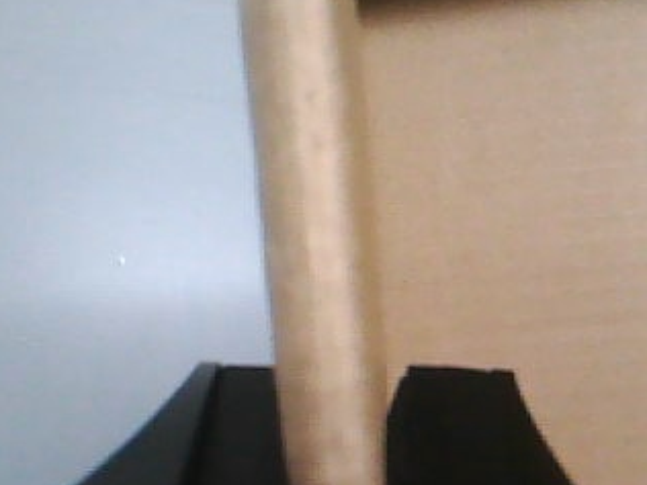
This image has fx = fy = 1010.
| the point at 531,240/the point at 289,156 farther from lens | the point at 531,240 |
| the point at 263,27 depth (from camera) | 9 cm |
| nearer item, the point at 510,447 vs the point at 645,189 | the point at 510,447 |
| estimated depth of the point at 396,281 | 30 cm |
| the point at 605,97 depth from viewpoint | 30 cm |
